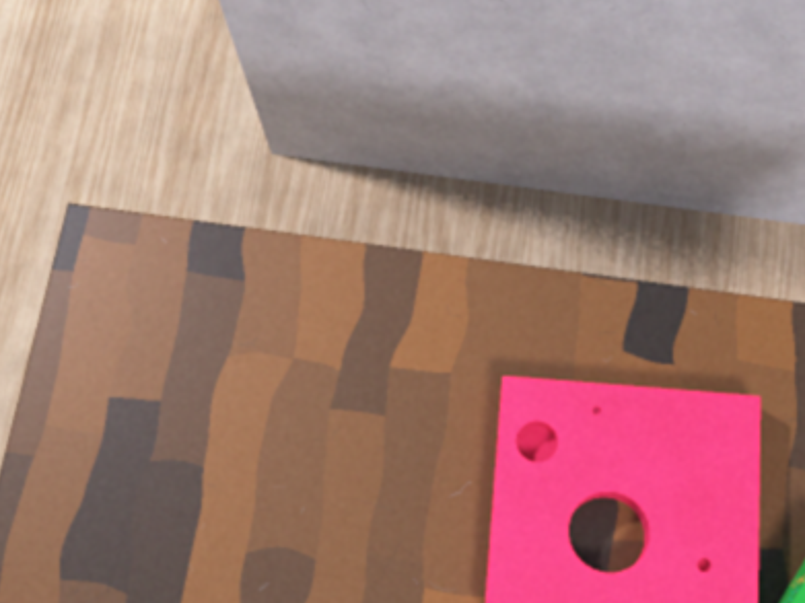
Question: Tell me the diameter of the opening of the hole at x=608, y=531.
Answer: 54 mm

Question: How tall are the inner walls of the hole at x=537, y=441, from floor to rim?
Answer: 14 mm

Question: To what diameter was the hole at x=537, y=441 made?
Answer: 28 mm

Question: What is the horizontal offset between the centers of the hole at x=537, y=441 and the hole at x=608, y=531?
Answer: 76 mm

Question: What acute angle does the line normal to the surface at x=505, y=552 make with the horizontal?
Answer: 90 degrees

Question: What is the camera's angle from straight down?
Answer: 19 degrees

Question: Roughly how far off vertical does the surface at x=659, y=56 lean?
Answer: 0 degrees

